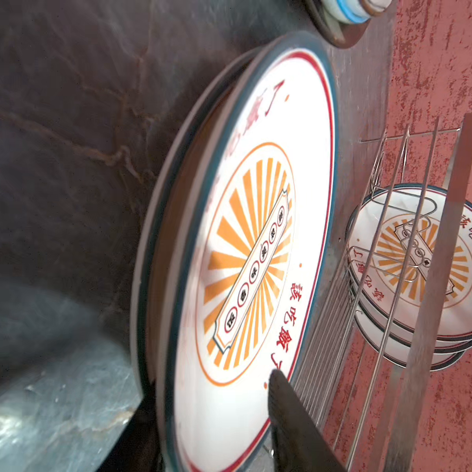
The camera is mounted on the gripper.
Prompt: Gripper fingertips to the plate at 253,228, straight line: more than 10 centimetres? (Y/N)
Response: N

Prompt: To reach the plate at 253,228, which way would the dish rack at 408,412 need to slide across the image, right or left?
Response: left

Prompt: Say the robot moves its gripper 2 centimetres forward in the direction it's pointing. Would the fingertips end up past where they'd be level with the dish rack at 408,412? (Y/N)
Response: N

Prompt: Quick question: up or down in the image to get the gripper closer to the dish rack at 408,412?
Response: down

